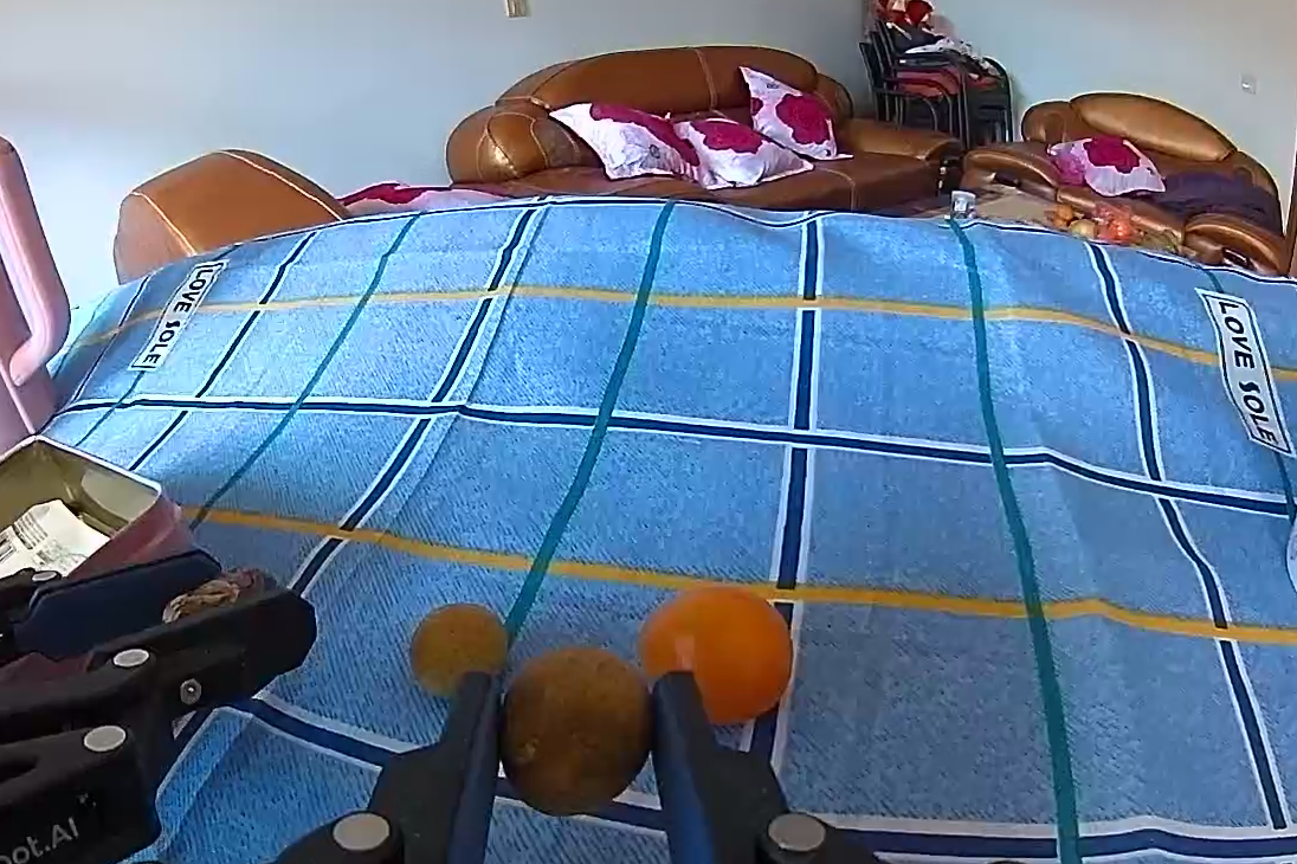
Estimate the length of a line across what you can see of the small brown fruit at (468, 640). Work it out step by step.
Real size ≈ 2.8 cm
Edge pixels: (409, 667), (503, 625)
Size in the image = √((503 - 409)² + (667 - 625)²) = 103 px
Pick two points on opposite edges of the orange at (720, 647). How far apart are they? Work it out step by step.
Real size ≈ 3.9 cm
Edge pixels: (661, 604), (785, 694)
Size in the image = √((785 - 661)² + (694 - 604)²) = 153 px
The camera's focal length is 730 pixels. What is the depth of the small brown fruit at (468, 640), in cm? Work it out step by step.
Depth = focal length × real size / size in the image = 730 × 2.8 / 103 = 19.8 cm
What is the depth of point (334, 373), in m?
0.35
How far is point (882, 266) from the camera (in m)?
0.30
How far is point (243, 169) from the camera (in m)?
1.14
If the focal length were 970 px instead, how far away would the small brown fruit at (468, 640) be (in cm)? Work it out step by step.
Depth = focal length × real size / size in the image = 970 × 2.8 / 103 = 26.4 cm
